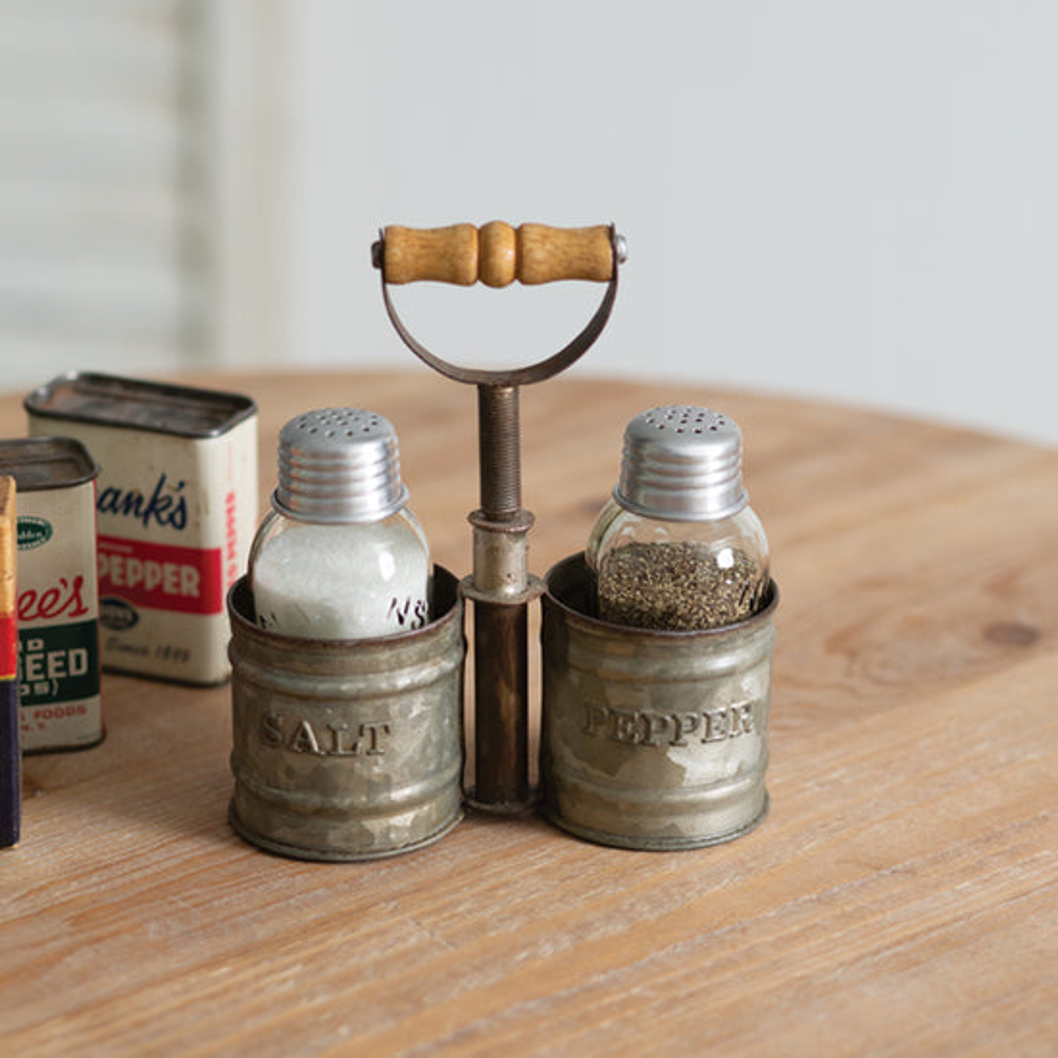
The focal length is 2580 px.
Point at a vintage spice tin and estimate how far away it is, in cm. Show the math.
Location: (164, 512)
Edge pixels: (141, 381), (191, 681)
Size in pixels = sqrt((191 - 141)^2 + (681 - 381)^2) = 304 px
Actual size ≈ 10.2 cm
Distance = focal length * actual size / size in pixels = 2580 * 10.2 / 304 = 86.6 cm
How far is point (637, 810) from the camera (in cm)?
77.1
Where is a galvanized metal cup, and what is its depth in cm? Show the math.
Location: (653, 724)
Edge pixels: (553, 570), (726, 839)
Size in pixels = sqrt((726 - 553)^2 + (839 - 570)^2) = 320 px
Actual size ≈ 9.5 cm
Distance = focal length * actual size / size in pixels = 2580 * 9.5 / 320 = 76.6 cm
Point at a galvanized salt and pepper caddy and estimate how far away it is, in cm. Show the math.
Location: (408, 689)
Edge pixels: (489, 810), (535, 227)
Size in pixels = sqrt((535 - 489)^2 + (810 - 227)^2) = 585 px
Actual size ≈ 17.2 cm
Distance = focal length * actual size / size in pixels = 2580 * 17.2 / 585 = 75.9 cm
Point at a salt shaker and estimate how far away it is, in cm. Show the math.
Location: (339, 533)
Edge pixels: (337, 408), (343, 637)
Size in pixels = sqrt((343 - 337)^2 + (637 - 408)^2) = 229 px
Actual size ≈ 6.6 cm
Distance = focal length * actual size / size in pixels = 2580 * 6.6 / 229 = 74.4 cm
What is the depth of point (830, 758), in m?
0.833
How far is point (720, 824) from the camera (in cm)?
77.8
